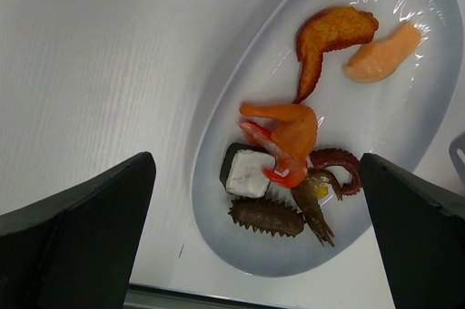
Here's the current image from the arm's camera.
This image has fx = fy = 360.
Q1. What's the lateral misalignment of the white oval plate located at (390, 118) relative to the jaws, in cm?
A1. right: 13 cm

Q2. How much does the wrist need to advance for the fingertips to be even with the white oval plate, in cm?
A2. 14 cm

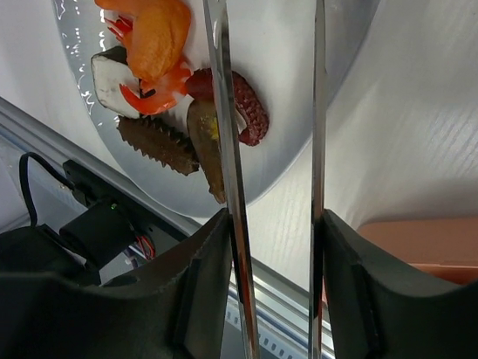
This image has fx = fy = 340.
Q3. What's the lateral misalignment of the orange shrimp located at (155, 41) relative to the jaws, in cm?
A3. left: 7 cm

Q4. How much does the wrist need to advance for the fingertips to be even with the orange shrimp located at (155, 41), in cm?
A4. 10 cm

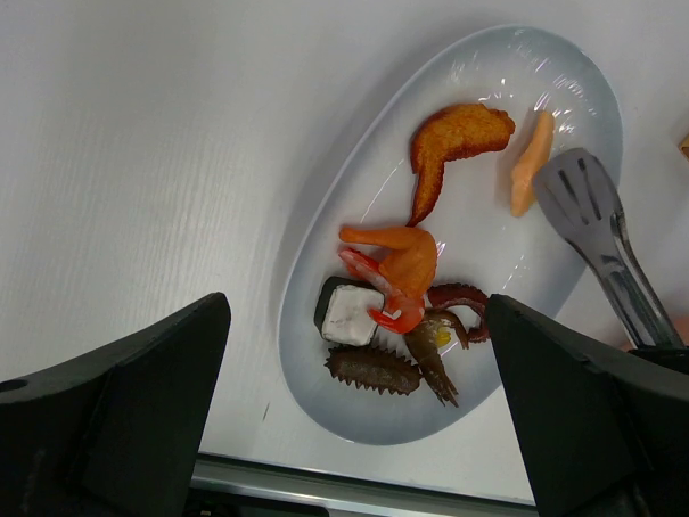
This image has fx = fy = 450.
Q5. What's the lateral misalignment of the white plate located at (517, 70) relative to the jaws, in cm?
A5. right: 10 cm

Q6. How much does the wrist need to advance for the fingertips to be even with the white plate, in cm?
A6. 21 cm

